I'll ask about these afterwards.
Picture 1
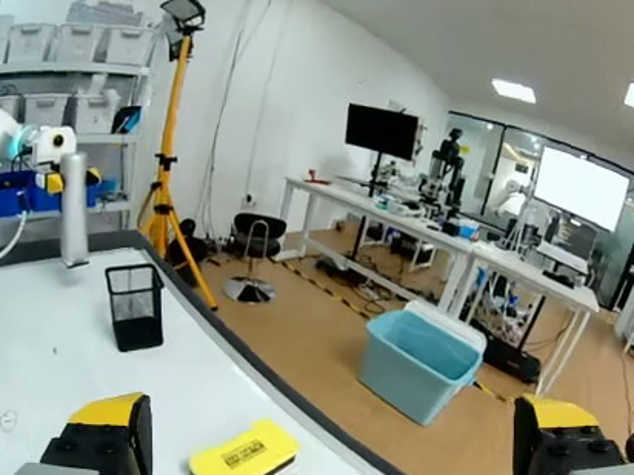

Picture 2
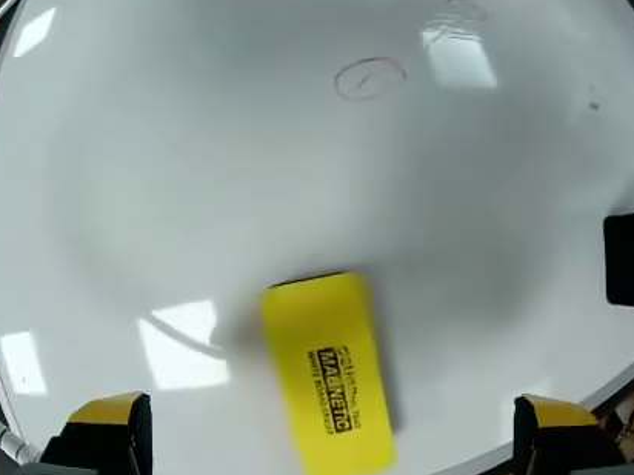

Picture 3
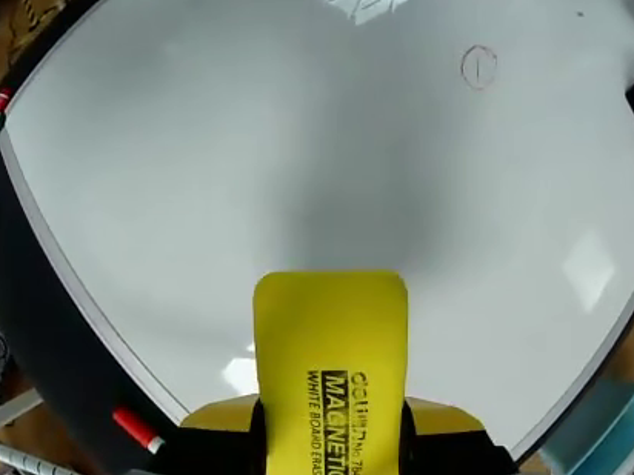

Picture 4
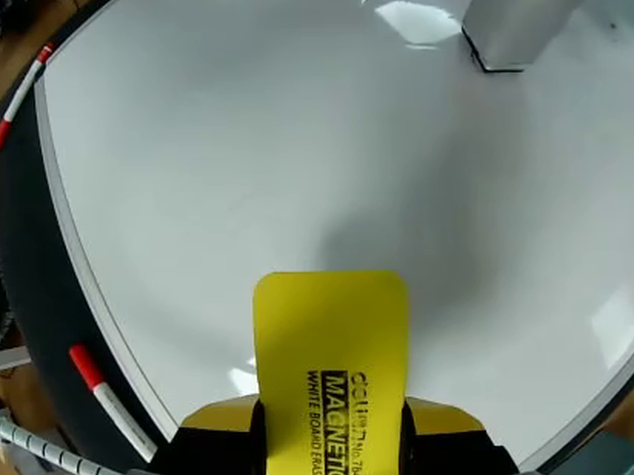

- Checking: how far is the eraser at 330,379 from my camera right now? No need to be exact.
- 9 cm
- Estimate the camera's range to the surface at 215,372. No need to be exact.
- 18 cm
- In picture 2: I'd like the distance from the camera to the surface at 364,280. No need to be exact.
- 17 cm
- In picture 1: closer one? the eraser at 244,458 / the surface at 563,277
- the eraser at 244,458
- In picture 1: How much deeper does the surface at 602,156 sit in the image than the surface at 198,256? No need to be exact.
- 146 cm
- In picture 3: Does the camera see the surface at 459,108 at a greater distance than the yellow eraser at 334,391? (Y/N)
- Y
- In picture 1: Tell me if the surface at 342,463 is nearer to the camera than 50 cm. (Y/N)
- Y
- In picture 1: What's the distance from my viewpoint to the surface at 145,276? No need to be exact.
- 43 cm
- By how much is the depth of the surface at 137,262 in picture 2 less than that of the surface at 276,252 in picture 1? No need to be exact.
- 191 cm
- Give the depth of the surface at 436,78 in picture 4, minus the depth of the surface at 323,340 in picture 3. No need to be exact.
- 10 cm
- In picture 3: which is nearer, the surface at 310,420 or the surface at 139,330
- the surface at 310,420
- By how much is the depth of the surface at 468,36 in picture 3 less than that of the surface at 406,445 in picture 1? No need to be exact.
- 95 cm
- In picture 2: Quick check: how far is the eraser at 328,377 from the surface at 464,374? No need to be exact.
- 9 cm
